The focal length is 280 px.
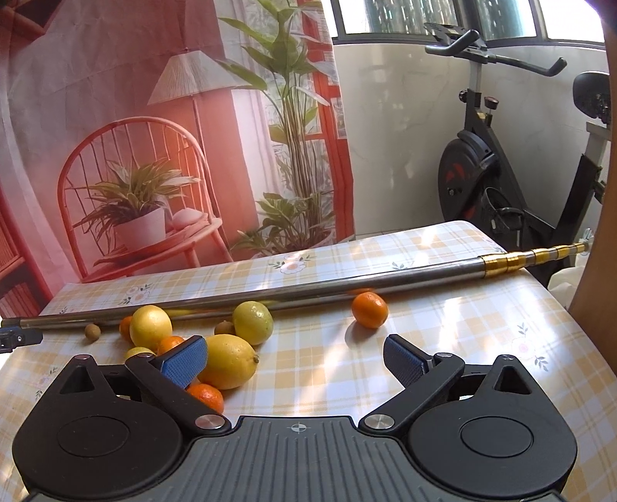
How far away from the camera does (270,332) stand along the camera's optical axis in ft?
0.993

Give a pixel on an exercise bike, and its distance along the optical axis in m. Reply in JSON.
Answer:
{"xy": [501, 185], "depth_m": 0.771}

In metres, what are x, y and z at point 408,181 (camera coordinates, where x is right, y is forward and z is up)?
(0.573, 1.336, 0.449)

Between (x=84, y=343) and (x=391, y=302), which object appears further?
(x=84, y=343)

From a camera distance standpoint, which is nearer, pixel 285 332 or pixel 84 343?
pixel 285 332

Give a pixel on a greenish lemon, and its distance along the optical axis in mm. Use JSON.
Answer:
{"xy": [253, 322], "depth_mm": 293}

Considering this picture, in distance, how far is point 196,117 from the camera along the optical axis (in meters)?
0.629

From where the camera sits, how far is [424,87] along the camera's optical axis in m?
1.069

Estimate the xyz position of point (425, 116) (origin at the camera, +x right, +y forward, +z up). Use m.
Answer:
(0.633, 1.148, 0.740)

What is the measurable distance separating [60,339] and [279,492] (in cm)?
53.4

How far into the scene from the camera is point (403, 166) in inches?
51.10

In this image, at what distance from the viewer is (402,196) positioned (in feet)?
4.504

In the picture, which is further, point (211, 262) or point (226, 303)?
point (211, 262)

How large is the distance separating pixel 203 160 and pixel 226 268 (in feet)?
1.230

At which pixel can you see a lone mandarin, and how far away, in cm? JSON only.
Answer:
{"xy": [370, 310], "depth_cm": 29.1}

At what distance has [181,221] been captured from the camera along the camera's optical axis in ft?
2.355

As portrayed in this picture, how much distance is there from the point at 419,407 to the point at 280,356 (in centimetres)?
24.4

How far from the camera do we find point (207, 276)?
1.529ft

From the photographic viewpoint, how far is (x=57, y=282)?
22.17 inches

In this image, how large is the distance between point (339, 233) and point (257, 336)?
2.698 feet
